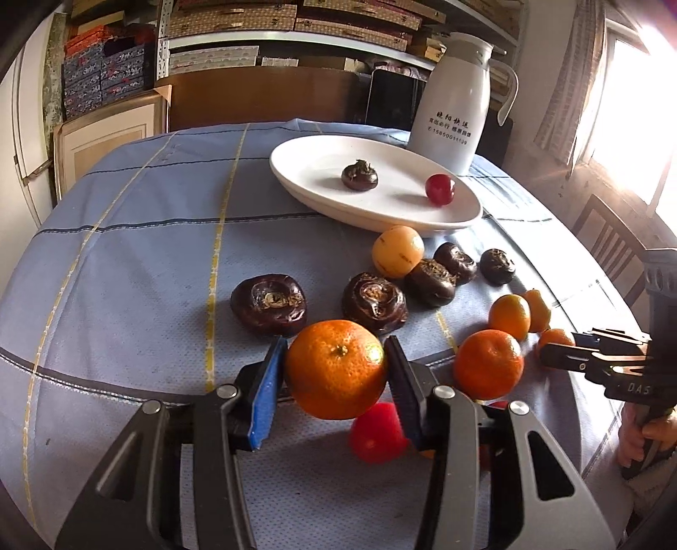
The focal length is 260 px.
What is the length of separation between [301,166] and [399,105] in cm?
100.1

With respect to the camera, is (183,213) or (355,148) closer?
(183,213)

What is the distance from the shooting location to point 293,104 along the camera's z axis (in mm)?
940

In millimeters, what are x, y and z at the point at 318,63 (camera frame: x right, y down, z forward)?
(-73, -992, 898)

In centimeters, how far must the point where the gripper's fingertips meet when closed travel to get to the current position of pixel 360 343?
3.0

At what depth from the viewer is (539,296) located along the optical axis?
0.562 feet

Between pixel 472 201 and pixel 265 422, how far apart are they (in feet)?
1.047

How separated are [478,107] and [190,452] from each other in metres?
0.584

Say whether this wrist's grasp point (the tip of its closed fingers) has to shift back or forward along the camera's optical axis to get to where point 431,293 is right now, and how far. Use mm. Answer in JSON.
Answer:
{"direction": "forward", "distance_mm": 44}

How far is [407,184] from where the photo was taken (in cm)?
33.6

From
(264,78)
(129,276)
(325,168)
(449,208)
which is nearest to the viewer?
(129,276)

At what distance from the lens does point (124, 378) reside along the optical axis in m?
0.109

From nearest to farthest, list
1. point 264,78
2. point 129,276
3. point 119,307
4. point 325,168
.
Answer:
point 119,307 < point 129,276 < point 325,168 < point 264,78

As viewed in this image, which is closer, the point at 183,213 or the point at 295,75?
the point at 183,213

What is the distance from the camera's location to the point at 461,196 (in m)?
0.303

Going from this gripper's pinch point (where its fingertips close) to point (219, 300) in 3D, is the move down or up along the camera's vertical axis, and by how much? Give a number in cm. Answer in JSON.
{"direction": "up", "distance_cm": 2.0}

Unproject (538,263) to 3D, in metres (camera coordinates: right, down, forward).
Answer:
(0.273, -0.020, 0.271)

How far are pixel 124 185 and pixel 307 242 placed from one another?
0.923ft

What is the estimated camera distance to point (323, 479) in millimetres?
98

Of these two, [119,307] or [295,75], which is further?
[295,75]

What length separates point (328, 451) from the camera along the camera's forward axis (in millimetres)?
109

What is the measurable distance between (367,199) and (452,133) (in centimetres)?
27.4

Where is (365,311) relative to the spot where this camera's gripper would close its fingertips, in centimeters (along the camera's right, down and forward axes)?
(1.9, -1.5, 2.2)

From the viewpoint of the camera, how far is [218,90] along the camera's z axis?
79.2 centimetres

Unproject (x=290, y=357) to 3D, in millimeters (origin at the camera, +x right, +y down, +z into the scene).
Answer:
(-18, 33, 104)

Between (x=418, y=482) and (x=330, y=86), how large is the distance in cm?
126.9

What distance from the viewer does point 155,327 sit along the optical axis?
0.453 feet
